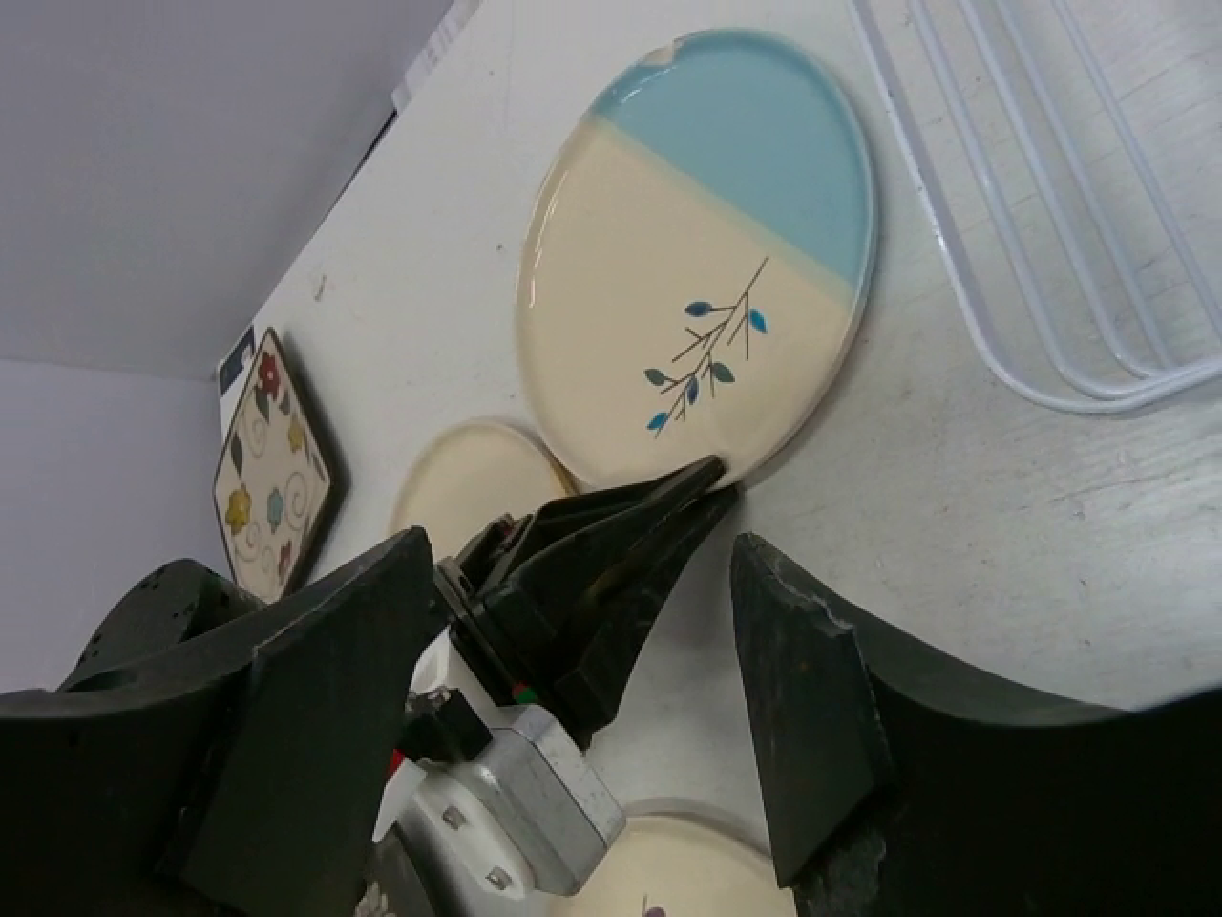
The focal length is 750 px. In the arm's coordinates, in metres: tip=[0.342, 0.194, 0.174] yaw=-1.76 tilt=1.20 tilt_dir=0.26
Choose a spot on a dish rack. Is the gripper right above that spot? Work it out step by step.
Dish rack: at (1058, 125)
Spot straight below the gripper: (935, 554)
Gap right in the picture ≈ 0.046 m
Gap up in the picture ≈ 0.135 m
Picture right, in the arm's axes = (cos(yaw), sin(yaw)) = (cos(-1.76), sin(-1.76)) = (-0.188, -0.982)
Picture up, in the arm's axes = (-sin(yaw), cos(yaw)) = (0.982, -0.188)
Move = gap right × picture right + gap up × picture up = 0.046 × (-0.188, -0.982) + 0.135 × (0.982, -0.188) = (0.124, -0.071) m
Target = tip + move = (0.342, 0.194) + (0.124, -0.071) = (0.466, 0.123) m
Length of the move = √(0.124² + (-0.071)²) = 0.143 m
Lined up (within 0.02 m)? 0.143 ≥ 0.02, so no
